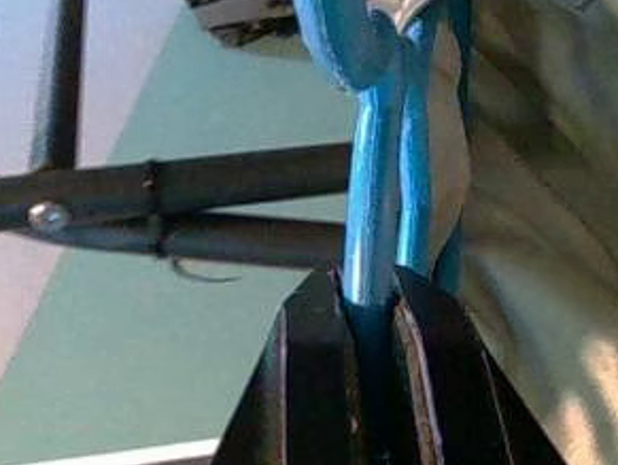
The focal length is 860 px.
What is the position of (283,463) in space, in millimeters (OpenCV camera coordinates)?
(-2, 20, 74)

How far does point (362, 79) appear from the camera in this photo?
0.083 metres

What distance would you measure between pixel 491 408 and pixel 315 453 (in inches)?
0.69

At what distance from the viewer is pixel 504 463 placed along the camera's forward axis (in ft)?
0.248

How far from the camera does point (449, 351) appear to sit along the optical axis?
0.086 metres

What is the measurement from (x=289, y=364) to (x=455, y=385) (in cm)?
1.6

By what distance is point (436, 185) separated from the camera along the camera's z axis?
0.434 ft

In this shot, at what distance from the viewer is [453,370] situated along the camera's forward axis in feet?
0.274

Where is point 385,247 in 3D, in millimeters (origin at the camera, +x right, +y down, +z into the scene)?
(8, 1, 93)

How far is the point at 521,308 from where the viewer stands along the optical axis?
154 millimetres

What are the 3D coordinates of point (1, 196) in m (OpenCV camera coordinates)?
(-0.107, -0.013, 0.291)

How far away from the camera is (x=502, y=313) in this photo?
0.154m

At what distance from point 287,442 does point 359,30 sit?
1.49 inches

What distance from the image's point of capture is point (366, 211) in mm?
93

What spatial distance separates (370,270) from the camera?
0.093m
